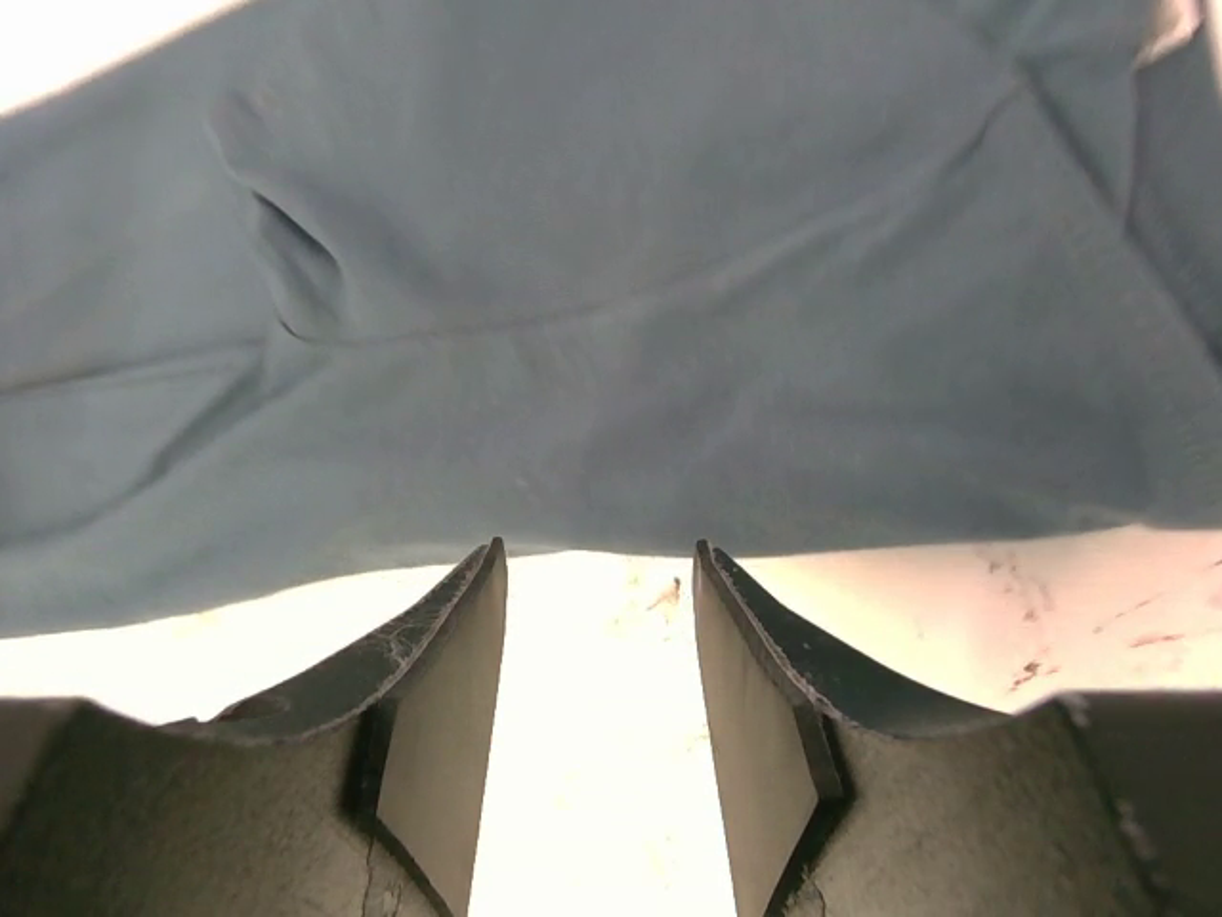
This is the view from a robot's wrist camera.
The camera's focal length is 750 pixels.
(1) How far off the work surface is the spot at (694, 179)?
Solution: Around 0 millimetres.
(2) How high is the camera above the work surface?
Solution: Around 209 millimetres.
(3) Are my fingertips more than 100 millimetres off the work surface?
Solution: No.
